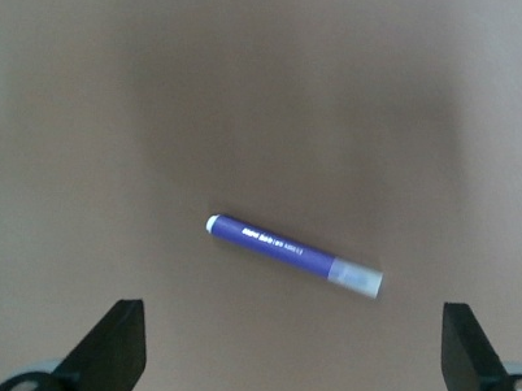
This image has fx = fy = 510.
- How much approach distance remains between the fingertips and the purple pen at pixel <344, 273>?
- 17.5 centimeters.
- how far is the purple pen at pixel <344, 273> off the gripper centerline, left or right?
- 2.2 centimeters to the right.
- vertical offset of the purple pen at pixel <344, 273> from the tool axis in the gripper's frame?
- 5.6 centimeters down.
